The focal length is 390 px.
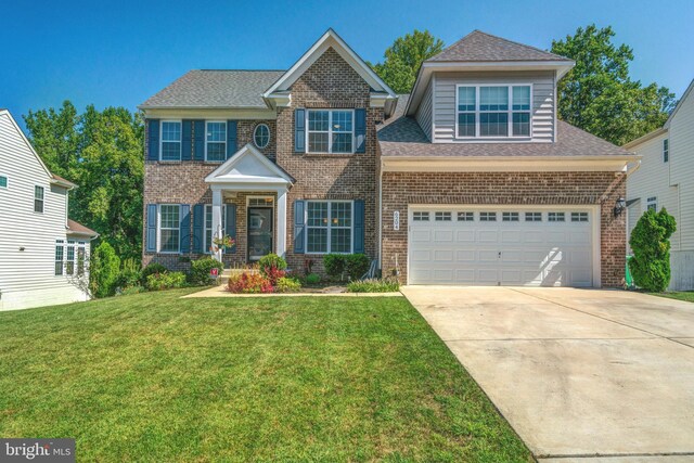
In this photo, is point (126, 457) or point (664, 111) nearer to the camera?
point (126, 457)

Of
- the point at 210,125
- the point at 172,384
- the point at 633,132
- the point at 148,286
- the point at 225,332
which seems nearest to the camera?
the point at 172,384

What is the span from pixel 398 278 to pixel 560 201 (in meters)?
5.13

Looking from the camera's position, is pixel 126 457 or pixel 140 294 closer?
pixel 126 457

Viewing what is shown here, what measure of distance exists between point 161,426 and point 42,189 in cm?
2222

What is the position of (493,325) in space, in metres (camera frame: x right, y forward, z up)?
(2.43, 6.44, -1.56)

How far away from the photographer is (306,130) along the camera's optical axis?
46.3 feet

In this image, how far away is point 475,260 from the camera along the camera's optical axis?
11359 mm

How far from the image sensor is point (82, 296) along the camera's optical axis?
880 inches

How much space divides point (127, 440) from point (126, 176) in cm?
2956

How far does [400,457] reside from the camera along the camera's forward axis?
294cm

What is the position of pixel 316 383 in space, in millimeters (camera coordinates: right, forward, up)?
(-336, 4230, -1650)

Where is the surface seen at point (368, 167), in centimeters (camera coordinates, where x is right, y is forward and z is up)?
(76, 1402, 230)

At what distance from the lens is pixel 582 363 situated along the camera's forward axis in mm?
4734

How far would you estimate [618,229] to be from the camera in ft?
36.3

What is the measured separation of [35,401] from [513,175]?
11.3m

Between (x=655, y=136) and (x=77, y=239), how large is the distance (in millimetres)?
31287

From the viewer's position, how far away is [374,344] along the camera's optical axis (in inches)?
215

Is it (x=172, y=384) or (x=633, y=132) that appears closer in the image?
(x=172, y=384)

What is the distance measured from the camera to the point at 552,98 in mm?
12094

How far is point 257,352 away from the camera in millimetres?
5219

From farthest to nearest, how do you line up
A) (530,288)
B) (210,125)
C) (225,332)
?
(210,125), (530,288), (225,332)

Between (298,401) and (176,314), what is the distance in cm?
454
